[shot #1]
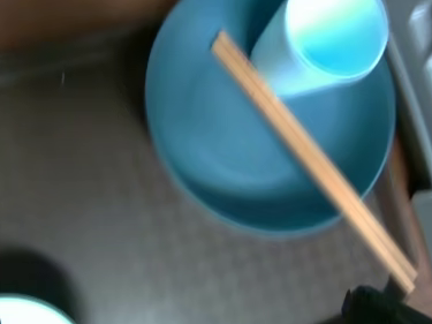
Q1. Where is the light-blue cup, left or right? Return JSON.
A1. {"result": "right"}

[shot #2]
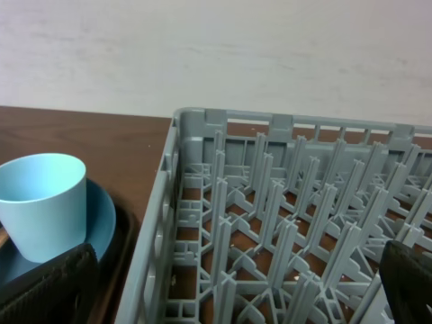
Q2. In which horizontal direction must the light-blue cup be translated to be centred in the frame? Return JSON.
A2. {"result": "right"}

